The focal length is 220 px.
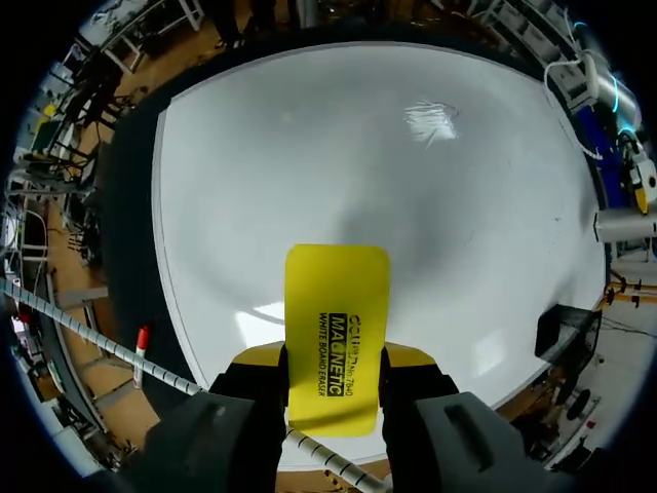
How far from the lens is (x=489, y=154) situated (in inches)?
7.93

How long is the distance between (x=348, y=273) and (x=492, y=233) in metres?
0.206

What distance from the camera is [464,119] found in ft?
0.665

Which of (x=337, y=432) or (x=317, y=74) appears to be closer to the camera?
(x=337, y=432)

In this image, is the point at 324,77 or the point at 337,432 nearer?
the point at 337,432

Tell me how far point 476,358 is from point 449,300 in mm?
94

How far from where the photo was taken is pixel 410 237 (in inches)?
7.78

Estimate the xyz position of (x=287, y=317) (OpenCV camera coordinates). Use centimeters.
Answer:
(-2.0, 2.9, 8.8)

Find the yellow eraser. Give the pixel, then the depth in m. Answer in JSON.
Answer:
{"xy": [338, 309], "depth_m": 0.090}

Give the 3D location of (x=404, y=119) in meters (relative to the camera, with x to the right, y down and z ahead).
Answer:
(0.080, -0.148, 0.202)

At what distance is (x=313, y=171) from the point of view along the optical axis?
199 mm

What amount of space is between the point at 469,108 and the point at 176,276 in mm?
425

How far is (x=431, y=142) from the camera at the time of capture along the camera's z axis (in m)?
0.201

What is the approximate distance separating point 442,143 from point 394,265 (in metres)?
0.151

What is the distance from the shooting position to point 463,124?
20.2 cm

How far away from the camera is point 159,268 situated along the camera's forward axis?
19.4 centimetres

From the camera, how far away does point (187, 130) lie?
20.1 cm
